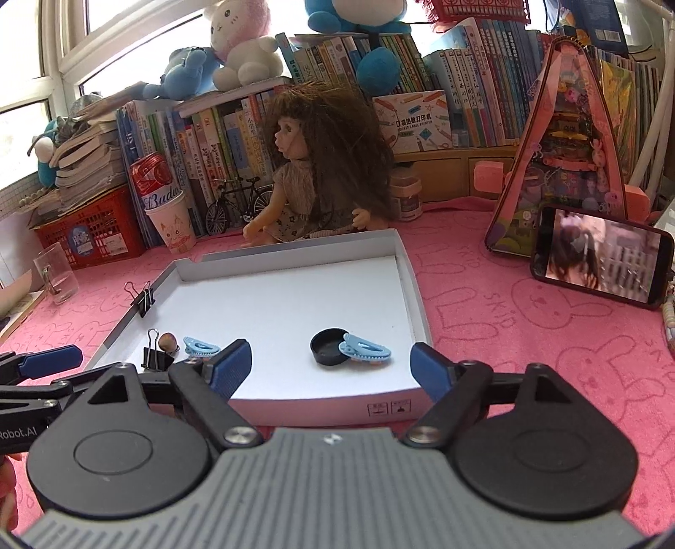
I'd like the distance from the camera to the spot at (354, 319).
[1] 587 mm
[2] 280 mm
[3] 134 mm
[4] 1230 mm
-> [2] 280 mm
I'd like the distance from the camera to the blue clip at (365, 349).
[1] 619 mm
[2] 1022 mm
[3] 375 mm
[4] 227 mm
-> [4] 227 mm
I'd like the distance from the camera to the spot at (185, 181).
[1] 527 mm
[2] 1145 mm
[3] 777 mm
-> [1] 527 mm
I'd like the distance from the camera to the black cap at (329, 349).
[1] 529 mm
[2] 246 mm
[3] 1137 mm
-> [2] 246 mm
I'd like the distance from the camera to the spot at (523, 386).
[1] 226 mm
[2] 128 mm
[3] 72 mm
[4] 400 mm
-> [3] 72 mm
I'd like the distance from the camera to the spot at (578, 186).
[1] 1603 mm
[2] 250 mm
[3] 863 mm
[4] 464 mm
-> [2] 250 mm
